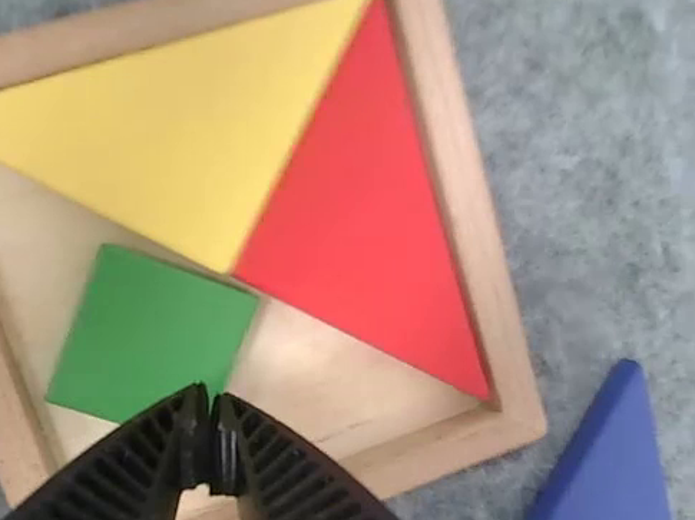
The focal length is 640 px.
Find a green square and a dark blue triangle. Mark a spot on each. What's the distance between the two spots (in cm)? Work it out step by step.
Green square: pixel (154, 334), depth ≈ 13.7 cm
Dark blue triangle: pixel (591, 492), depth ≈ 16.1 cm
Difference in the image plane ≈ 11.2 cm
Depth difference = 16.1 - 13.7 = 2.4 cm
Straight-line distance = √(difference in the image plane² + depth difference²) = √(11.2² + 2.4²) = 11.5 cm
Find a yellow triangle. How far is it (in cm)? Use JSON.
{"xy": [159, 121], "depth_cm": 13.4}
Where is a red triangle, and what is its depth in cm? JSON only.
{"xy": [361, 232], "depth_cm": 14.5}
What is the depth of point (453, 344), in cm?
15.1
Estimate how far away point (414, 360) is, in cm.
14.9
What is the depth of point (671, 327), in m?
0.170
